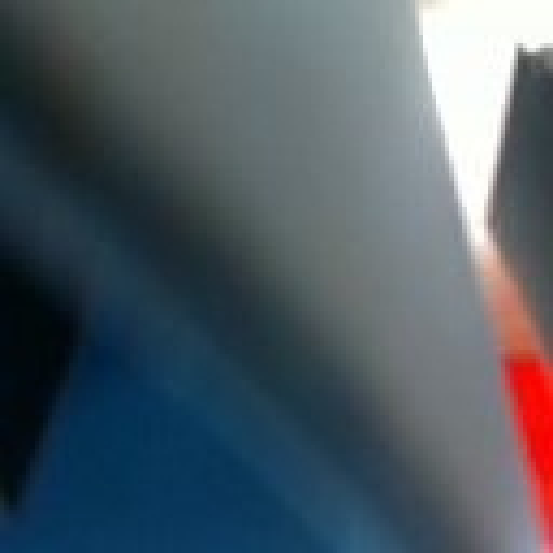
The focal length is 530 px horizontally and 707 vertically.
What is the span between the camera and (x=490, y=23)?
10.3 centimetres

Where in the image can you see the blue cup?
[196,464]
